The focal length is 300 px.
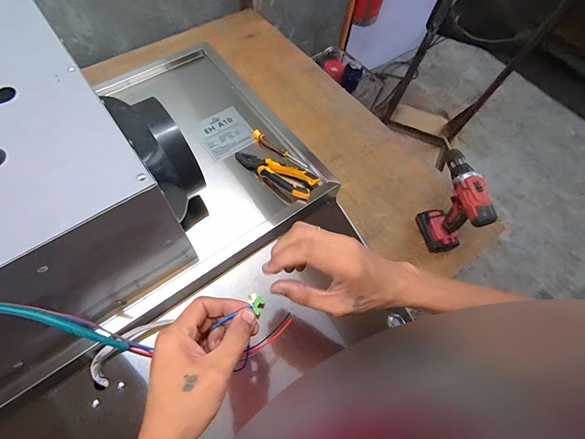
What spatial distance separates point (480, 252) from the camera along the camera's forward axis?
1.746 metres

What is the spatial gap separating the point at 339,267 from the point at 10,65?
0.449 m

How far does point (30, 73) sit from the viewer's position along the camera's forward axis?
1.101 feet

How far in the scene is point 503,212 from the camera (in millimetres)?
1916

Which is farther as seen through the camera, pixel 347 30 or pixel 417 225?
pixel 347 30

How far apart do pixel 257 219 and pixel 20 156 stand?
389mm

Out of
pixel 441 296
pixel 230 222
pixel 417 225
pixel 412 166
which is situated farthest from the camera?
pixel 412 166

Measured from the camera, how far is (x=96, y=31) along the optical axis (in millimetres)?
974

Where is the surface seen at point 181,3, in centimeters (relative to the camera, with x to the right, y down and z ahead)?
(-41.5, -80.2, 109.7)

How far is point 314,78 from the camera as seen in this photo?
1.087 meters

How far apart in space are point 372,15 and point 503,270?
1.559m

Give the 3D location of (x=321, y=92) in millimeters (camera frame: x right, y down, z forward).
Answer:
(96, -442, 1052)

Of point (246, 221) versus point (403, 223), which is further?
point (403, 223)

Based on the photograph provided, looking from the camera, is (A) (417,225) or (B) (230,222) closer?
(B) (230,222)

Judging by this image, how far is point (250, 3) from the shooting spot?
124.5cm

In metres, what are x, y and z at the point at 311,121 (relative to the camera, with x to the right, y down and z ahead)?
(0.058, -0.322, 0.990)

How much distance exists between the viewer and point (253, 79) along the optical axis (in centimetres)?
107.1

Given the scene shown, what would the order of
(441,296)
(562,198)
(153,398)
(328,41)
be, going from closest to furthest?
(153,398) → (441,296) → (328,41) → (562,198)

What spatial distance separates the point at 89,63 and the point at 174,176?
962 millimetres

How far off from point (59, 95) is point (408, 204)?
816mm

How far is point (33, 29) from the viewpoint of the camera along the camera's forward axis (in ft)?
1.194

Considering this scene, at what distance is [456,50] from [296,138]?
2476mm

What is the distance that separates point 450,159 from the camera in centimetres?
70.5
